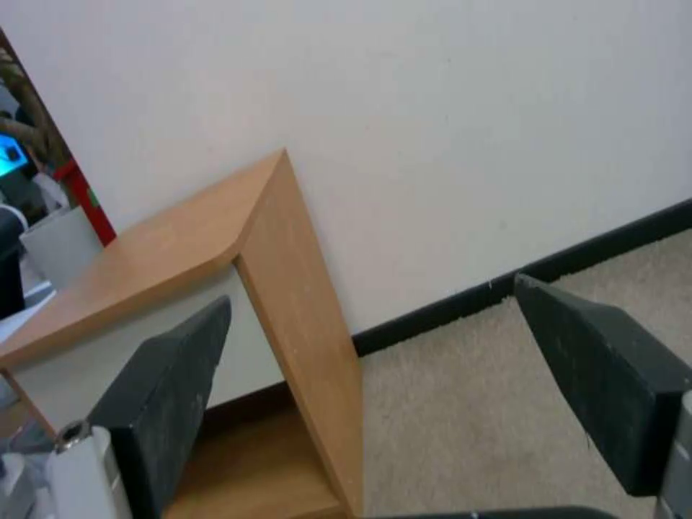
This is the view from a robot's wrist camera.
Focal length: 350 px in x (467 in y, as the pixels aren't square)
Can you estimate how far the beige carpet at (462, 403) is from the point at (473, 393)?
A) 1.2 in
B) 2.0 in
A
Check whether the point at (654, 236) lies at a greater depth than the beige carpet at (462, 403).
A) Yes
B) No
A
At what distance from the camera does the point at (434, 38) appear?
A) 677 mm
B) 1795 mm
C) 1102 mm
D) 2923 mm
A
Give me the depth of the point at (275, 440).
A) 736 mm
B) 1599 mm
A
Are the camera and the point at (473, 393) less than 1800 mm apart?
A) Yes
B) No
A
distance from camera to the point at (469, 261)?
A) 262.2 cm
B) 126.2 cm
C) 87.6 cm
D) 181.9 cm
C
